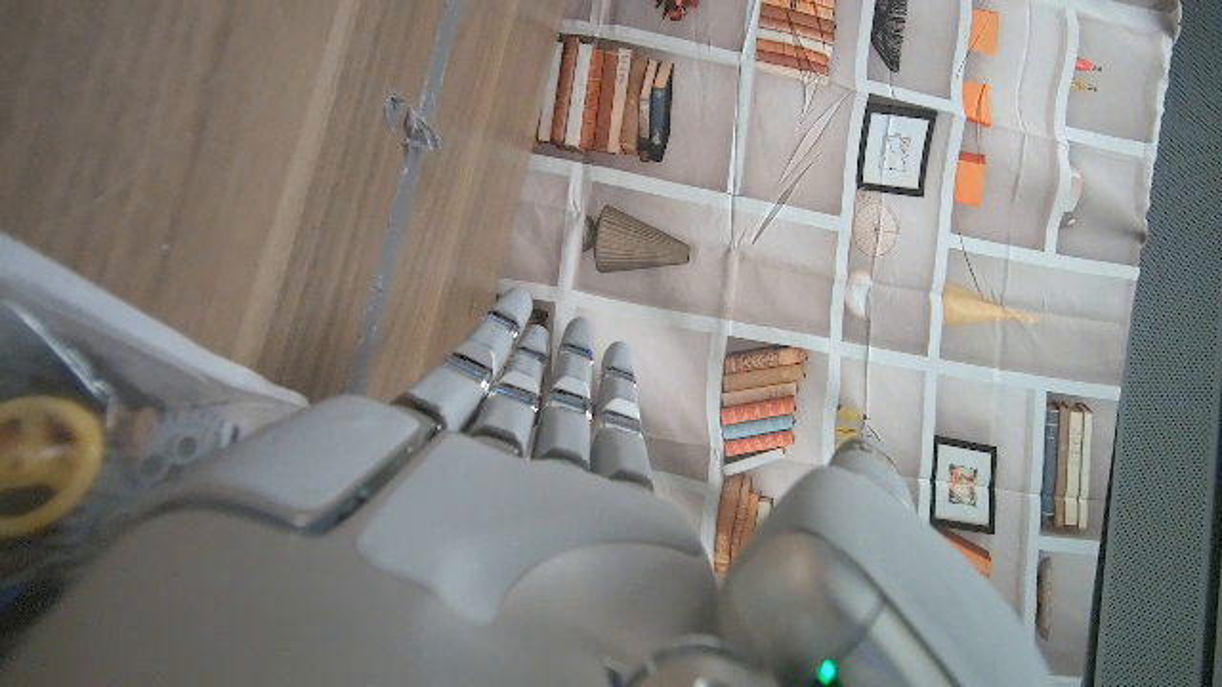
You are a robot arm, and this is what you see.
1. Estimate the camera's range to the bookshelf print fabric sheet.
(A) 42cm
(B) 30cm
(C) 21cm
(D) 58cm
(D)
